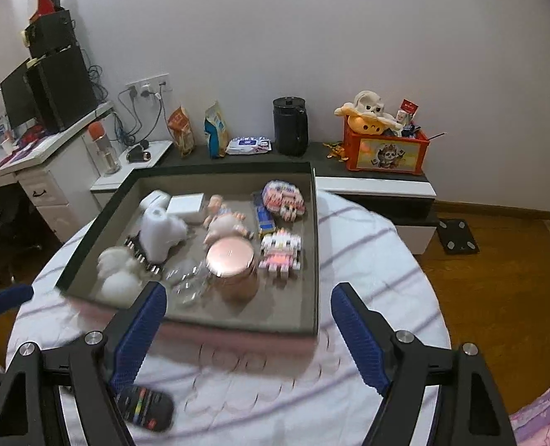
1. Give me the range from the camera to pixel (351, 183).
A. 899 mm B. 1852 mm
A
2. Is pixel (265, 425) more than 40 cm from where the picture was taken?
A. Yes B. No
B
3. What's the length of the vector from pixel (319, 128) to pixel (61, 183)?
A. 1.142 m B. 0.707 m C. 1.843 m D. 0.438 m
A
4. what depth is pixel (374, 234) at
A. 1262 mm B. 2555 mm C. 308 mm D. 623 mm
C
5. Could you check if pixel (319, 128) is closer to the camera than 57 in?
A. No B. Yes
B
